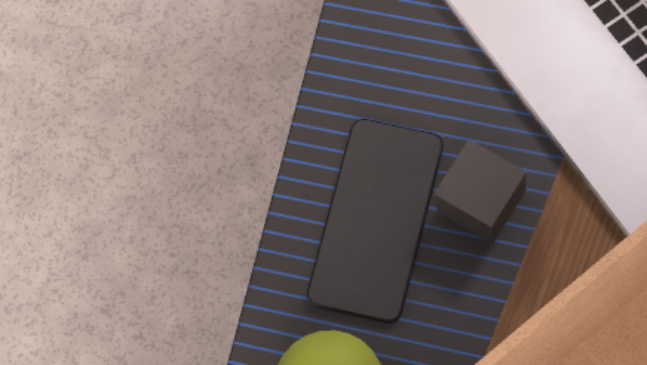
- What's the length of the vector from the spot at (585, 183) to the block at (480, 190)? Use a full sentence.
- The spot at (585, 183) and the block at (480, 190) are 9.2 centimeters apart.
- Please verify whether the lens is less than 70 centimeters from the block at (480, 190). Reply YES or NO.
- NO.
- Say the depth of the spot at (129, 230). Use a full sentence.
- From the look of it, the spot at (129, 230) is 207.5 centimeters from the camera.
- Now find how far the spot at (417, 184) is from the spot at (129, 230). Use a full sentence.
- In the real scene, the spot at (129, 230) and the spot at (417, 184) are separated by 102.2 centimeters, point to point.
- How long would a straight line from the spot at (260, 165) to the spot at (622, 287) be? Use a full sentence.
- The real-world distance between the spot at (260, 165) and the spot at (622, 287) is approximately 114.4 centimeters.
- More than 440 centimeters between the camera and the spot at (91, 94)? Reply YES or NO.
- NO.
- Q: distance between the spot at (91, 94) and the spot at (589, 27)? Use a full sentence.
- distance from the spot at (91, 94) to the spot at (589, 27) is roughly 115.3 centimeters
- Is the spot at (589, 27) in front of the spot at (260, 165), as seen from the camera? Reply YES or NO.
- YES.
